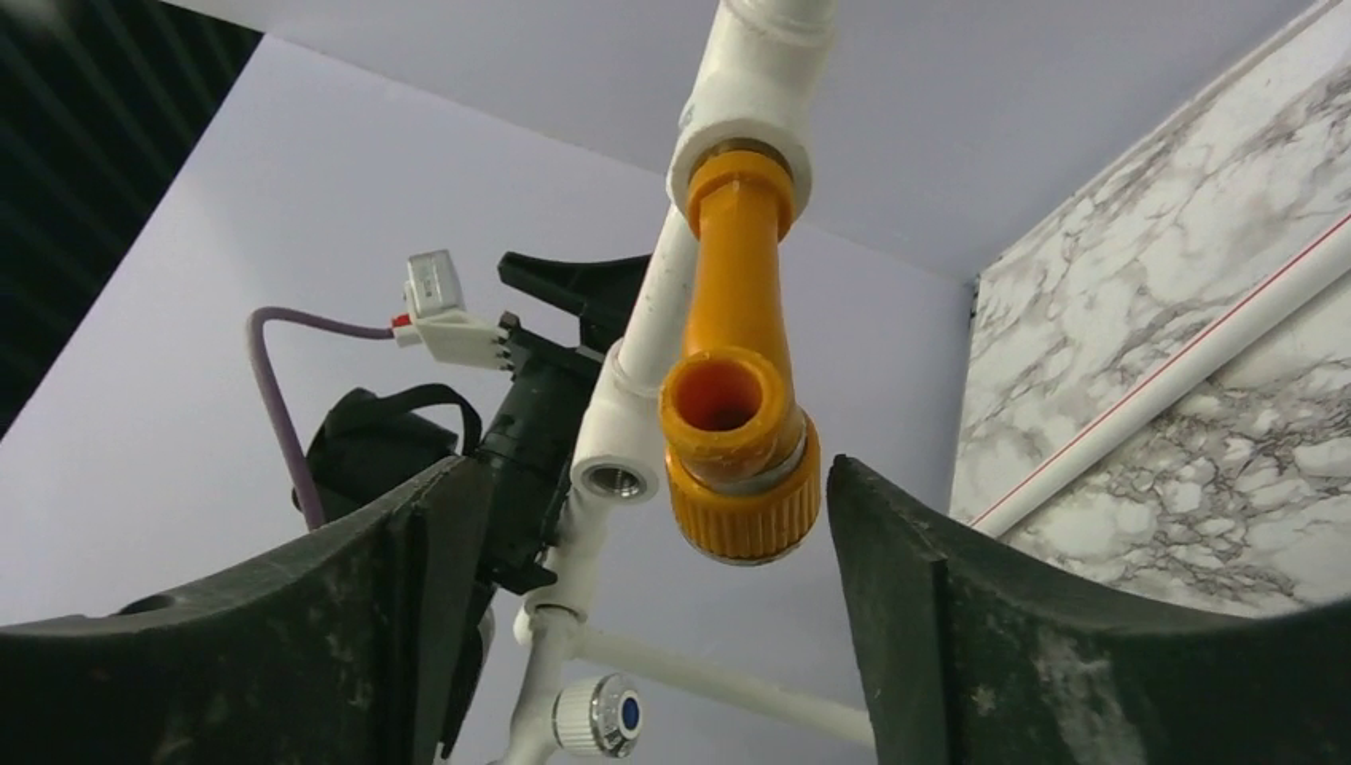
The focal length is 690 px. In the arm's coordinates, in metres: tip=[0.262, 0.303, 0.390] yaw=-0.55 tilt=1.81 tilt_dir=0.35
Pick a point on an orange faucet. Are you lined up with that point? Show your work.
Orange faucet: at (743, 450)
Where the gripper would land if it went straight down: right of the image
Error right in the image ≈ 0.017 m (measured in the arm's xy plane; from this camera angle, the point appears left of the landing spot)
Error up in the image ≈ -0.028 m
Image right, in the arm's axes = (cos(yaw), sin(yaw)) = (cos(-0.55), sin(-0.55)) = (0.853, -0.523)
Image up, in the arm's axes = (-sin(yaw), cos(yaw)) = (0.523, 0.853)
Move = error right × image right + error up × image up = 0.017 × (0.853, -0.523) + (-0.028) × (0.523, 0.853) = (0.000, -0.033) m
Target = tip + move = (0.262, 0.303) + (0.000, -0.033) = (0.262, 0.270) m
Distance to move = √(0.000² + (-0.033)²) = 0.033 m
Lined up (within 0.02 m)? 0.033 ≥ 0.02, so no
